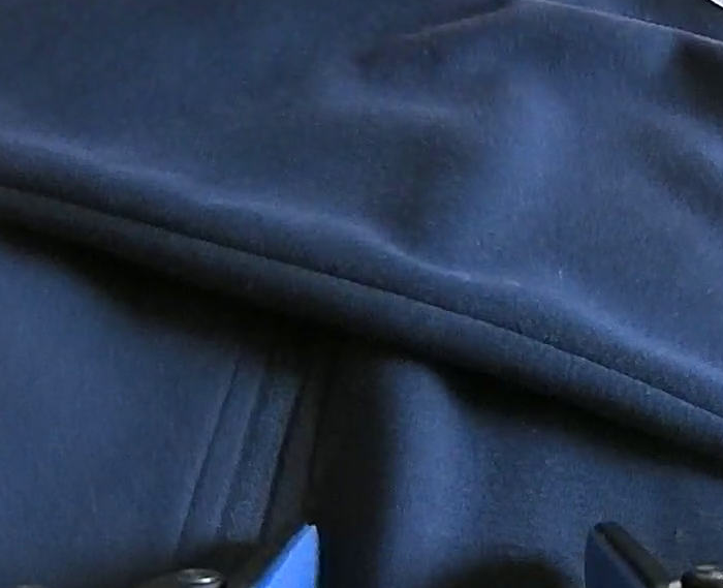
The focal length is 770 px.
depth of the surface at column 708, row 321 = 8 inches.
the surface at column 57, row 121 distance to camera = 9 inches.
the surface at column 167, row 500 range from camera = 7 inches.
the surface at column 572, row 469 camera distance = 7 inches.
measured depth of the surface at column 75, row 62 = 9 inches.
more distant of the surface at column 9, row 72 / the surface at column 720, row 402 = The surface at column 9, row 72.
